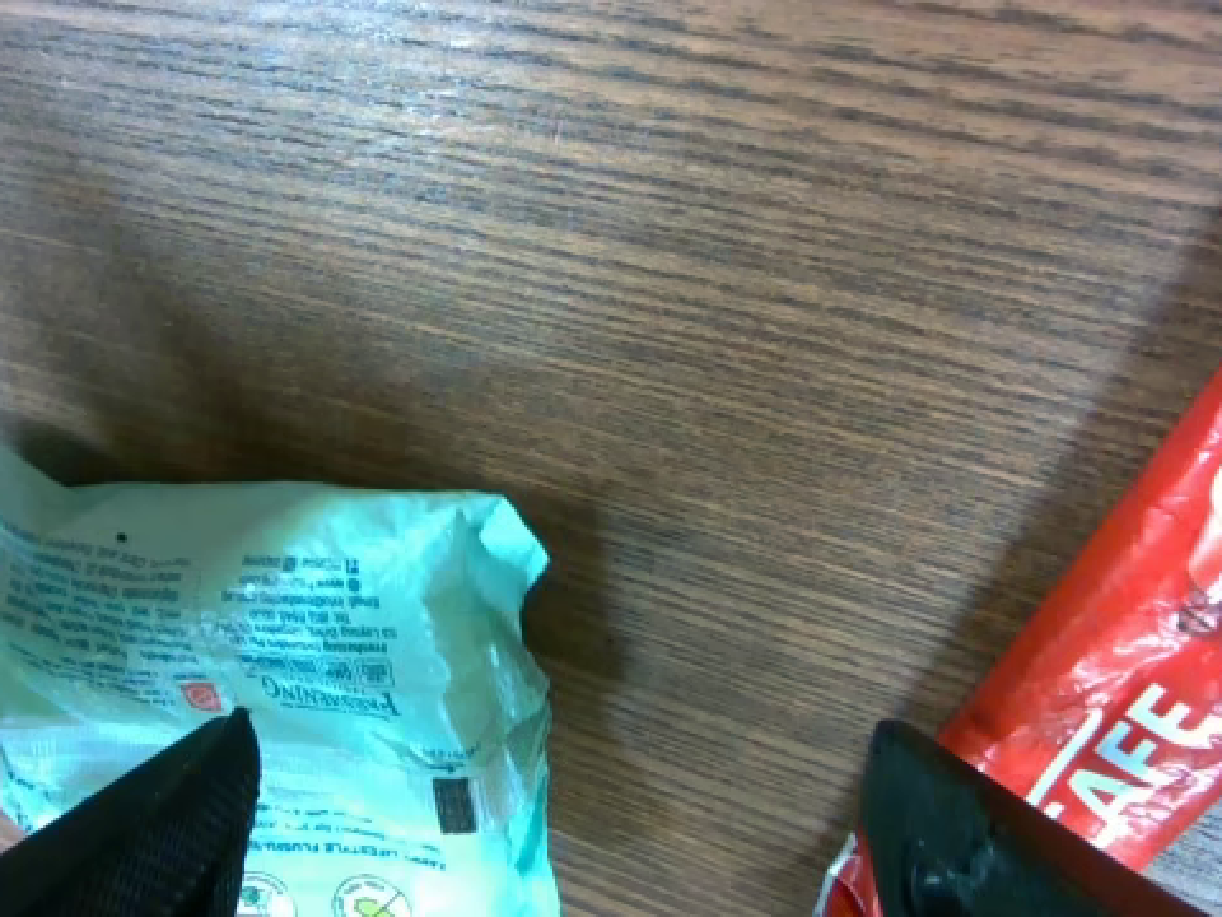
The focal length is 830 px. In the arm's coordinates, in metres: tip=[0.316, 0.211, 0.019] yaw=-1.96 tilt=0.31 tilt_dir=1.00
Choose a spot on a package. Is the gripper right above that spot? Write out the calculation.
Package: pixel (141, 607)
Spot straight below the gripper: (623, 615)
Error right in the image ≈ -0.068 m
Error up in the image ≈ 0.001 m
Image right, in the arm's axes = (cos(yaw), sin(yaw)) = (cos(-1.96), sin(-1.96)) = (-0.379, -0.925)
Image up, in the arm's axes = (-sin(yaw), cos(yaw)) = (0.925, -0.379)
Move = error right · image right + error up · image up = -0.068 · (-0.379, -0.925) + 0.001 · (0.925, -0.379) = (0.027, 0.063) m
Target = tip + move = (0.316, 0.211) + (0.027, 0.063) = (0.343, 0.274) m
Length of the move = √(0.027² + 0.063²) = 0.069 m
Lined up (within 0.02 m)? 0.069 ≥ 0.02, so no
